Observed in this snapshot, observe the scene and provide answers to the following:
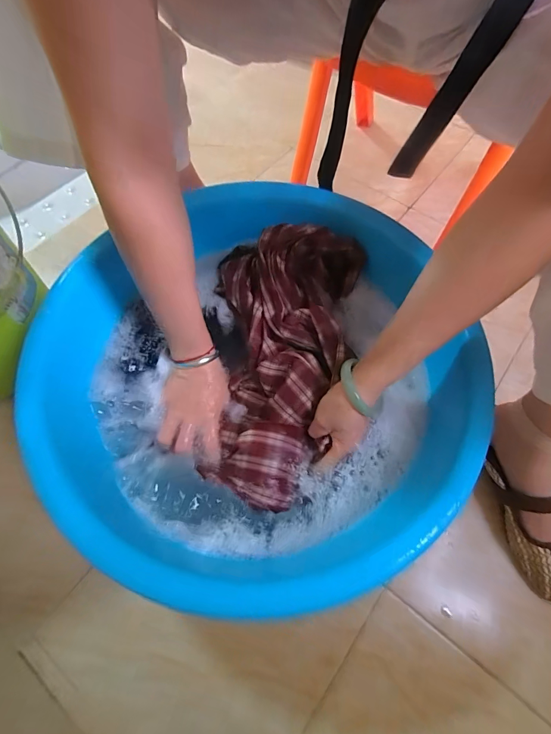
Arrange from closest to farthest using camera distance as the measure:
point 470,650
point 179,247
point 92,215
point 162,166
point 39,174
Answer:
point 162,166, point 179,247, point 470,650, point 92,215, point 39,174

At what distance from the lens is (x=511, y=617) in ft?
1.358

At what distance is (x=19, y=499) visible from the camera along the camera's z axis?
0.520 m

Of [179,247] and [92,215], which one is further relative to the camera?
[92,215]

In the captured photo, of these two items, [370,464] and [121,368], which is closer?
[370,464]

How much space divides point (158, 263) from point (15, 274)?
23.7cm

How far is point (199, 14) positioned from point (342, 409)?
1.446 ft

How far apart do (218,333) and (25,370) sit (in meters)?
0.225

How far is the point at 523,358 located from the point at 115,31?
0.639m

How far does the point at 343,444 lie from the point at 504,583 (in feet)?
0.894

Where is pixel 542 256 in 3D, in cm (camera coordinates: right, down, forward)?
(19.1, -7.9, 24.8)

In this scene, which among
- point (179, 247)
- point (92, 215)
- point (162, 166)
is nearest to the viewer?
point (162, 166)

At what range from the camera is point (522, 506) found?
422 mm

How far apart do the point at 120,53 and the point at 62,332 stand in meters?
0.277

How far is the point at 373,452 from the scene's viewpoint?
0.411m

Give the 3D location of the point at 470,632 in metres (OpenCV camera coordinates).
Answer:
(0.229, 0.311, 0.408)

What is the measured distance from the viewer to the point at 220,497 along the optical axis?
387 millimetres

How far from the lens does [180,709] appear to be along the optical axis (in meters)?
0.392

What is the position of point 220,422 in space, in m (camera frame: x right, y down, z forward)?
(-0.072, 0.073, 0.462)

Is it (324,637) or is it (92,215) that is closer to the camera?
(324,637)

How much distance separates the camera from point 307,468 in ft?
1.357

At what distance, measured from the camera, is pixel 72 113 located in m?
0.252

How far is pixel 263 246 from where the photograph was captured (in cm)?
45.8
